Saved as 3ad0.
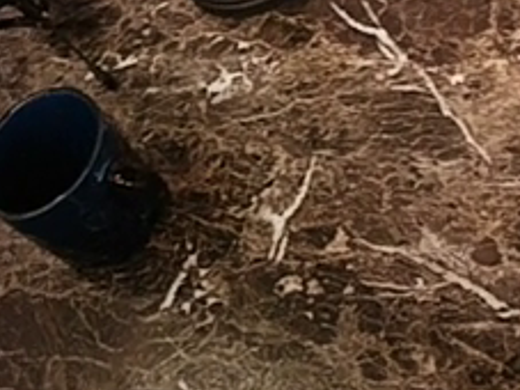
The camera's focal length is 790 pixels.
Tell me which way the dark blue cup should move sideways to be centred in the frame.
right

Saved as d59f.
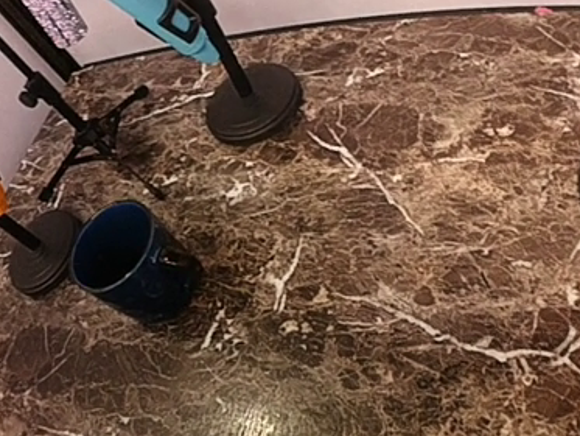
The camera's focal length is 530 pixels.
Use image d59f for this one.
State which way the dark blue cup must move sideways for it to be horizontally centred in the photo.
right

